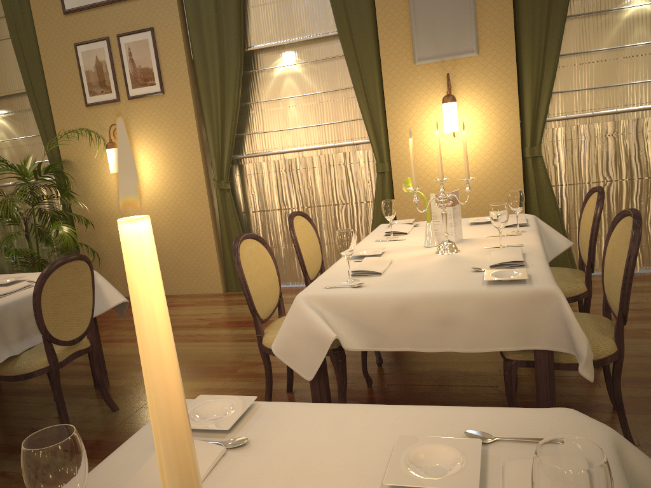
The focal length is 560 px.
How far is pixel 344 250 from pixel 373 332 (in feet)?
1.21

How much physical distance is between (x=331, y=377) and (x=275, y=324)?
0.65 m

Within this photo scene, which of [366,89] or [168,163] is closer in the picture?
[366,89]

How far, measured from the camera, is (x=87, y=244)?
608 cm

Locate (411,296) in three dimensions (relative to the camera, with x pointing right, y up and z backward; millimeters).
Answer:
(332, -204, -2191)

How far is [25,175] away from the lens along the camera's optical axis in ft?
17.5

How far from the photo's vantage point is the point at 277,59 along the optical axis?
529cm

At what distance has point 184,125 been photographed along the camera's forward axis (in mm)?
5453

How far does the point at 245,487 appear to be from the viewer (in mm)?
1041

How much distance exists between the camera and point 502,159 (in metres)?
4.67

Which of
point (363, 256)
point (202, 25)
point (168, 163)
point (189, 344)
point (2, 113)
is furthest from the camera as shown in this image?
point (2, 113)

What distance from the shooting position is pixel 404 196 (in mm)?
4970

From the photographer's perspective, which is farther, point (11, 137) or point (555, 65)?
point (11, 137)

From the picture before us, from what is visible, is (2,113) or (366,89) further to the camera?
(2,113)

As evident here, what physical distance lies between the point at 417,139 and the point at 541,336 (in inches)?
118

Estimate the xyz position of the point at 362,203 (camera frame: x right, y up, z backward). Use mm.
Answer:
(348, 384, -5276)

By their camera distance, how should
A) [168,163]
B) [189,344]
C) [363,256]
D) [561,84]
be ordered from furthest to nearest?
[168,163]
[561,84]
[189,344]
[363,256]

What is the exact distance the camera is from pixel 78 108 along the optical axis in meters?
5.76

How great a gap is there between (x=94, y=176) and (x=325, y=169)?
247 cm

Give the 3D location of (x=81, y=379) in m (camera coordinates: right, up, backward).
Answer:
(-1.64, -0.91, -3.79)

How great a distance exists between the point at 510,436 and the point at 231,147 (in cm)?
467

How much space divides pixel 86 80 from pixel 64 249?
171 centimetres

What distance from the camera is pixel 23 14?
18.9ft
